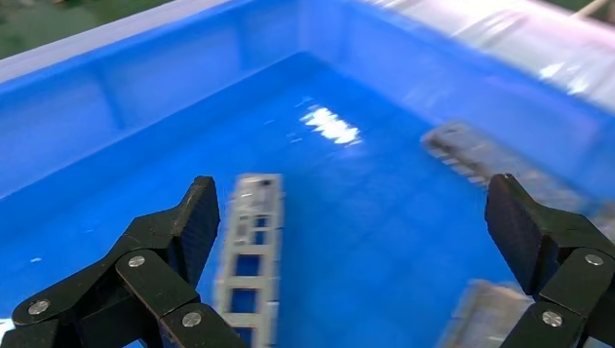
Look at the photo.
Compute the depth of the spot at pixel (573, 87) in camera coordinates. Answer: 41.4 centimeters
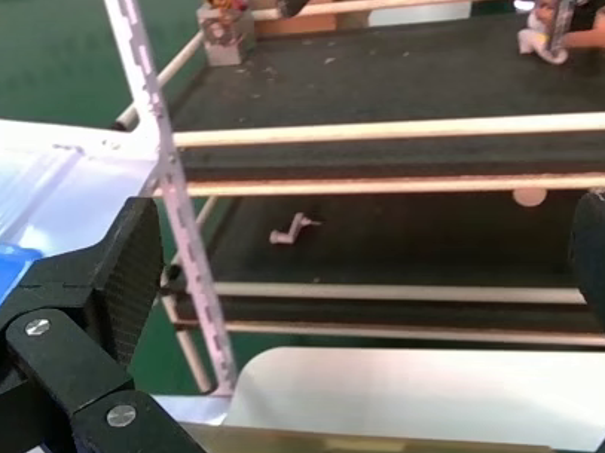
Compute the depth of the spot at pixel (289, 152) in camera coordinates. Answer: 121.3 centimeters
